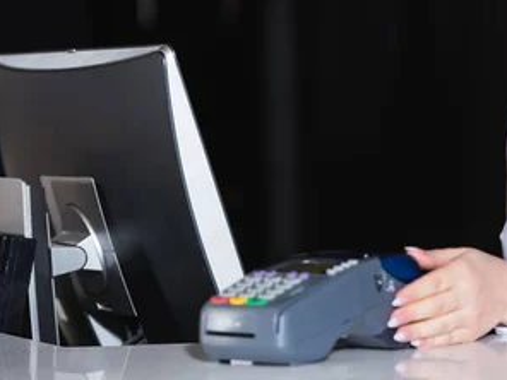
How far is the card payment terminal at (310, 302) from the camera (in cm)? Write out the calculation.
Edges: (199, 313), (393, 308)
Physical size ≈ 14.5 cm
Size in pixels = √((393 − 199)² + (313 − 308)²) = 194 px
Focal length ≈ 2560 px
Distance from the camera = focal length × physical size ÷ size in pixels = 2560 × 14.5 ÷ 194 = 191.3 cm
